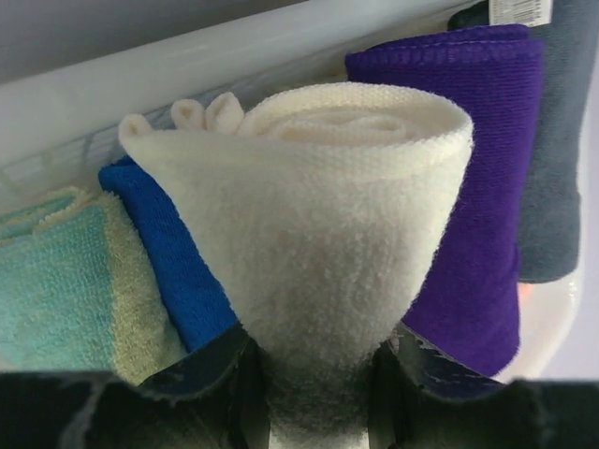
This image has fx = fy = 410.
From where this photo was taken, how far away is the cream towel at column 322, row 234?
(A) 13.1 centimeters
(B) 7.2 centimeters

(B)

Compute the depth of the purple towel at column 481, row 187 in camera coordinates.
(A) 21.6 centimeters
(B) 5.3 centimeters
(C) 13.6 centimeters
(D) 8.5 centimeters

(C)

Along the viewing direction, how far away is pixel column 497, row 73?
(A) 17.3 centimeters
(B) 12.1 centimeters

(B)

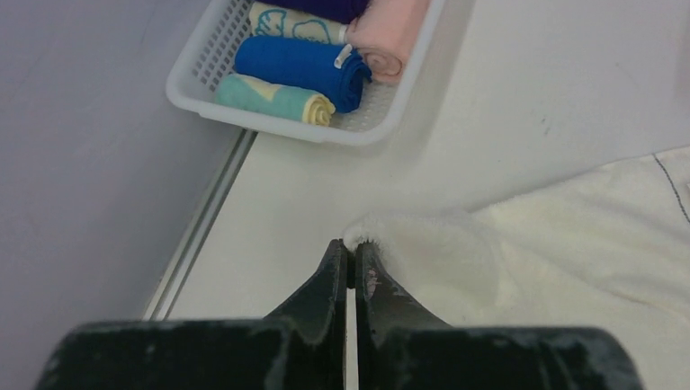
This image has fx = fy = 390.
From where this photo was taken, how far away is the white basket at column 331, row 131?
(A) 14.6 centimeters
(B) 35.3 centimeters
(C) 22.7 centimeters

(B)

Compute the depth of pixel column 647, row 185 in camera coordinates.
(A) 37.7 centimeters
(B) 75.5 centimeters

(A)

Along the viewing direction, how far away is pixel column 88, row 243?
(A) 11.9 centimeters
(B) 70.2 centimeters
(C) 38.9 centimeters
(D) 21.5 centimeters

(C)

